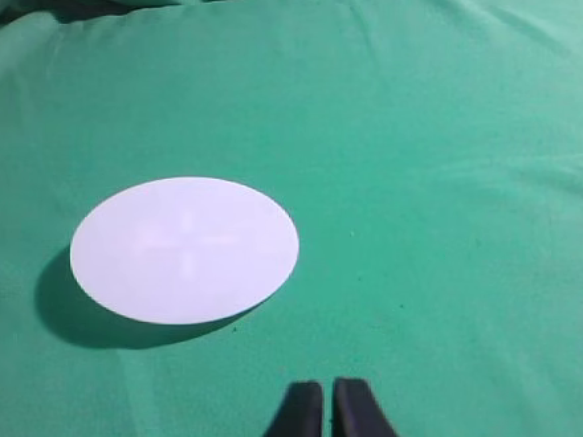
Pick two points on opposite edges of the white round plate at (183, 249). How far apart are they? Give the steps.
Actual span ≈ 11.8 cm
Edges: (70, 250), (298, 250)
Span in the image = 298 − 70 = 228 px
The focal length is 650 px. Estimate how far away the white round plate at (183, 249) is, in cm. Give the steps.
Depth = focal length × actual span / span in the image = 650 × 11.8 / 228 = 33.6 cm
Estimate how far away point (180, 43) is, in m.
0.590
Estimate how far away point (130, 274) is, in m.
0.330
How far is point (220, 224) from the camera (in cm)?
36.2
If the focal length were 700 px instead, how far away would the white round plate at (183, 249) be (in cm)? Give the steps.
Depth = focal length × actual span / span in the image = 700 × 11.8 / 228 = 36.2 cm
